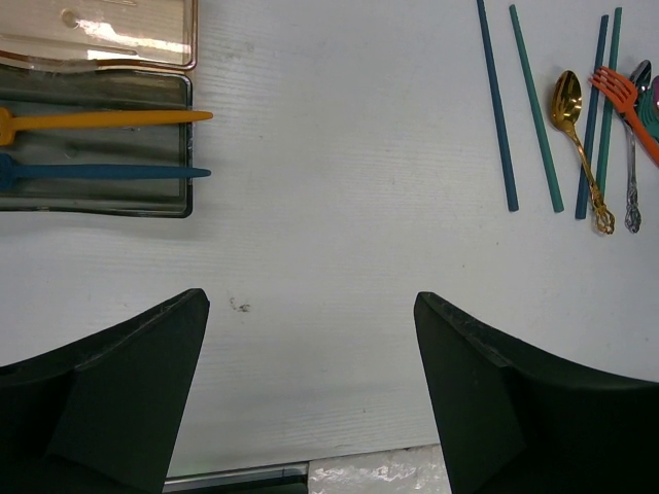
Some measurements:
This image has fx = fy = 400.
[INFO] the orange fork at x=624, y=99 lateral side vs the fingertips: right
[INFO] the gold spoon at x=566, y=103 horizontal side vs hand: right
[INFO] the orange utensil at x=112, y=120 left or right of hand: left
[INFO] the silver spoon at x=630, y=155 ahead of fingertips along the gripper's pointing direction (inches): 9.6
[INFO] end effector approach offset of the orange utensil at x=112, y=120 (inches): 5.1
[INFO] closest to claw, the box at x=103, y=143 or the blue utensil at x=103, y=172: blue utensil
